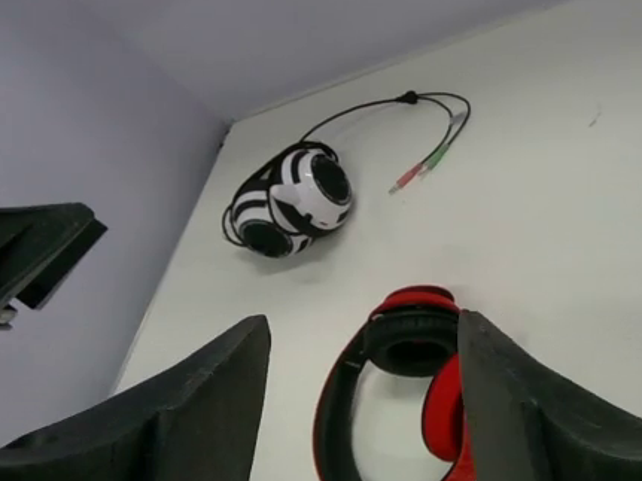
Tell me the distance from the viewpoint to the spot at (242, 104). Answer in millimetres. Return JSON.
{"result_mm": 1044}

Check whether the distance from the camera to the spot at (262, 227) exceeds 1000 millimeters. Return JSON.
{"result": false}

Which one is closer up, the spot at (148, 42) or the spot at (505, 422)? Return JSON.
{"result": "spot at (505, 422)"}

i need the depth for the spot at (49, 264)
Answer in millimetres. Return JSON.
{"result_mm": 424}

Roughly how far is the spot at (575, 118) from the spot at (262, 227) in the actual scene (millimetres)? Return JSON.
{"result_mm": 350}

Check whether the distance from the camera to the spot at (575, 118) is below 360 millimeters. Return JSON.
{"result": false}

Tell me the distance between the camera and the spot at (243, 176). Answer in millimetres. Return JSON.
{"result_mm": 924}

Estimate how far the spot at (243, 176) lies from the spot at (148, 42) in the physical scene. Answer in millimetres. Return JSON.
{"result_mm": 280}

